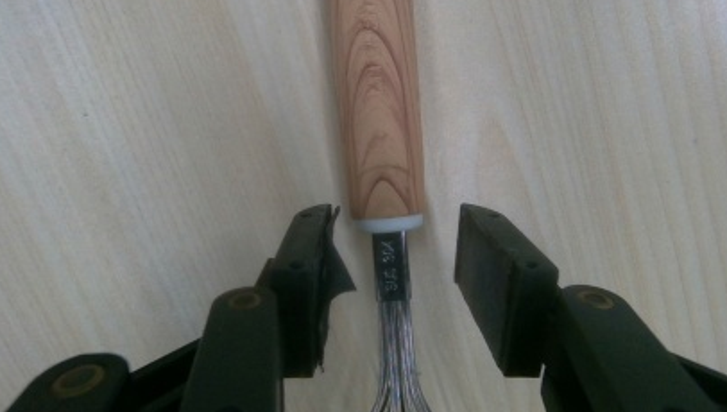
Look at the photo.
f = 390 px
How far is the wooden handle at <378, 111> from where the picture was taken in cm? 11.1
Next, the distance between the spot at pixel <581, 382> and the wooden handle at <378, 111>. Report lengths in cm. 8.0
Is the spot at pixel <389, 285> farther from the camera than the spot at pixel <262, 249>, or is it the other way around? spot at pixel <262, 249>
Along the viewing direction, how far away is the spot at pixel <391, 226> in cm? 10.6
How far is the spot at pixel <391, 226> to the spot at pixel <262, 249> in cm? 4.8
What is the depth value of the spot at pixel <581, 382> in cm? 5.6
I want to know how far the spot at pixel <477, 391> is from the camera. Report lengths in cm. 14.7
